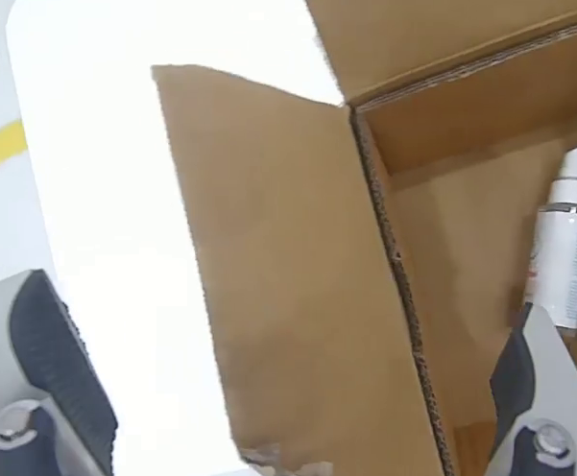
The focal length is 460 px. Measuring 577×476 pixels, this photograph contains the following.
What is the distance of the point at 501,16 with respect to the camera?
0.772 feet

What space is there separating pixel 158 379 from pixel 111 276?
121 mm

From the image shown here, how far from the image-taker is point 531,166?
0.364 metres

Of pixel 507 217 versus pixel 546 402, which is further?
pixel 507 217

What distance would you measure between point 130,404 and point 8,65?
52.70 inches

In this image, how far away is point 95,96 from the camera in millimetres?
521

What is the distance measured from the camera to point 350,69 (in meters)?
0.252

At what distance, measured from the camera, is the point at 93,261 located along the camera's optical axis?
49.9 cm

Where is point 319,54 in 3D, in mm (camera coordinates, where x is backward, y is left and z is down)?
(-445, -29, -171)

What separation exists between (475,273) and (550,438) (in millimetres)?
304

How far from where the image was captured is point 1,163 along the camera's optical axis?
4.485ft

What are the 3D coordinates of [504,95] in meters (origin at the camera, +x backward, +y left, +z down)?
(-0.289, -0.134, -0.088)

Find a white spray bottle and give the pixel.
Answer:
[565,244]

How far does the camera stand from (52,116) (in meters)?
0.536

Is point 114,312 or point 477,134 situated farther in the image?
point 114,312

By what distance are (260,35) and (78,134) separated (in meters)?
0.230

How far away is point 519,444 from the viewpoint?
0.078m

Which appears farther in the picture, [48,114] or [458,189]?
[48,114]
